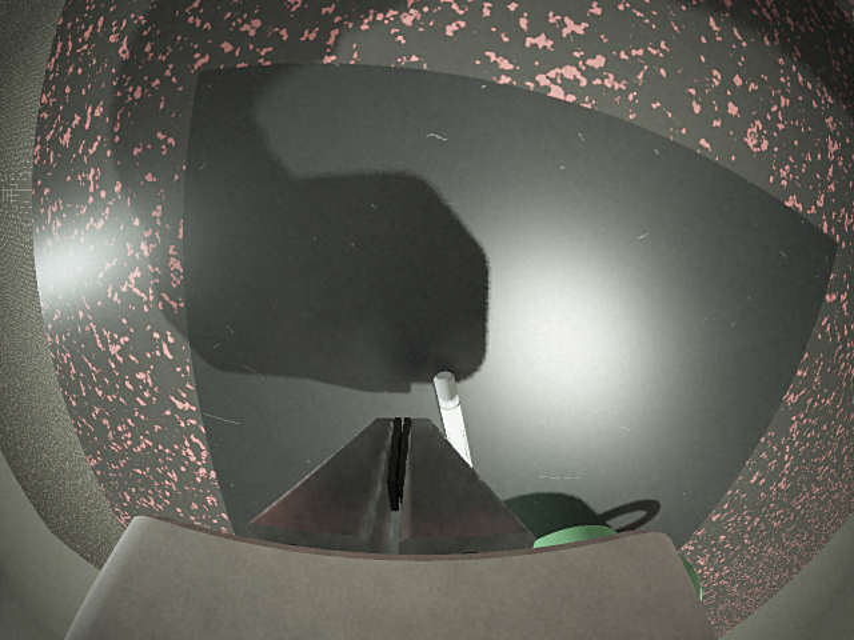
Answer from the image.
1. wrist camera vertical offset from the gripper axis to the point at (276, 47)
You need 14.0 cm up.
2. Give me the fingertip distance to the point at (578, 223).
That's about 9.7 cm.
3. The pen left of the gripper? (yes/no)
no
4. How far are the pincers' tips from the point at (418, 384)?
roughly 2.4 cm
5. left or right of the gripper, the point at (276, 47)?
Left, I think.
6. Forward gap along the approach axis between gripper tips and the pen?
1.4 cm in the pointing direction.
